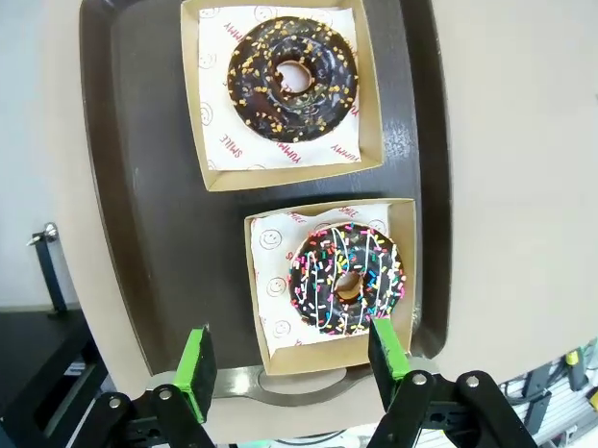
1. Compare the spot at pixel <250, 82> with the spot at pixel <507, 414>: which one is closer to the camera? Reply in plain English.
I'd say the spot at pixel <507, 414>.
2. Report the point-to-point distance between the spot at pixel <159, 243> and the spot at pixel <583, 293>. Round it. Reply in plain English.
roughly 52 centimetres
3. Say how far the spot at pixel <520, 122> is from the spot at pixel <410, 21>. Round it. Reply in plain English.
Estimated: 15 centimetres.
